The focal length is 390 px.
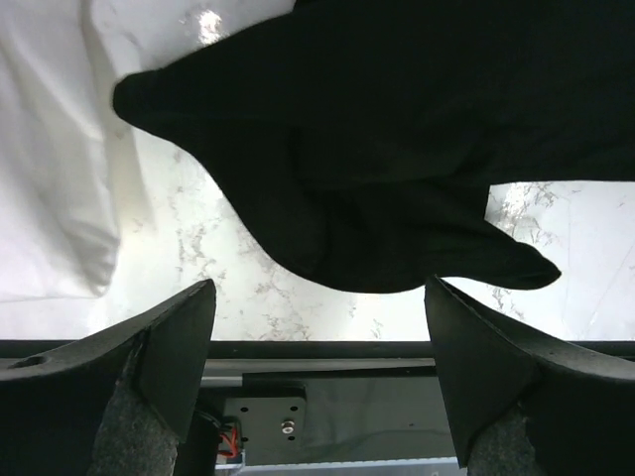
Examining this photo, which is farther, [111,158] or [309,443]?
[309,443]

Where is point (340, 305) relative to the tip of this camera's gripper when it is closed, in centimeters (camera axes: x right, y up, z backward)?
(1.4, -2.9, -13.3)

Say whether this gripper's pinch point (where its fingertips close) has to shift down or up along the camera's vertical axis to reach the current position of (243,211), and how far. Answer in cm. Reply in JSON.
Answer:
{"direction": "up", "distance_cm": 3.4}

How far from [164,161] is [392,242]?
137mm

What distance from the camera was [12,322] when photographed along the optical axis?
10.35 inches

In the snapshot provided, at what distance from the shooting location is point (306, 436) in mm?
349

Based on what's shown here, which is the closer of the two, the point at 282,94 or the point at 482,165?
the point at 282,94

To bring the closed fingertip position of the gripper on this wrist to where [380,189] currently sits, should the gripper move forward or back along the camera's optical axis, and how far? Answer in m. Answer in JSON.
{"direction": "forward", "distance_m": 0.066}

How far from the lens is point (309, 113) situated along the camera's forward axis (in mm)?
187

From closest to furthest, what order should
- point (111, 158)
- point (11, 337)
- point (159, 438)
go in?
point (159, 438), point (111, 158), point (11, 337)

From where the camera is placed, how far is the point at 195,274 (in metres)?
0.257

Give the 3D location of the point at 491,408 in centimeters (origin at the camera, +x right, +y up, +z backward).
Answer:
(4.0, -4.0, -9.1)

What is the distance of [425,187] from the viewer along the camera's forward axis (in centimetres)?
21.9

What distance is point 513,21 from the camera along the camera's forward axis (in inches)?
7.12

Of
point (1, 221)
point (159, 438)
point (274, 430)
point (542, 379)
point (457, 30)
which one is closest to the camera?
point (542, 379)

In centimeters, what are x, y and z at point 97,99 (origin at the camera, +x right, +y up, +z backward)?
(-10.6, 6.6, -18.1)

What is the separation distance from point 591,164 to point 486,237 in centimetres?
7.5

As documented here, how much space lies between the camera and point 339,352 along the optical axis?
30.5 centimetres

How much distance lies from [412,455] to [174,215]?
0.323m

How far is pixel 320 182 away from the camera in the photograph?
0.204m

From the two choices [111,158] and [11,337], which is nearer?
[111,158]

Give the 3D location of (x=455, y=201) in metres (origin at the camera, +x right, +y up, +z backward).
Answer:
(0.078, 0.022, -0.228)

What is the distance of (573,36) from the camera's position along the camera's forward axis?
0.186m

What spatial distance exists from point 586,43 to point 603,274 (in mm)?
179

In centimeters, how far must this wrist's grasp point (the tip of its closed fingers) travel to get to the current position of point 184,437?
6.7

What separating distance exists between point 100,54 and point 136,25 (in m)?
0.023

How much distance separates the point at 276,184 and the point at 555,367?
156 millimetres
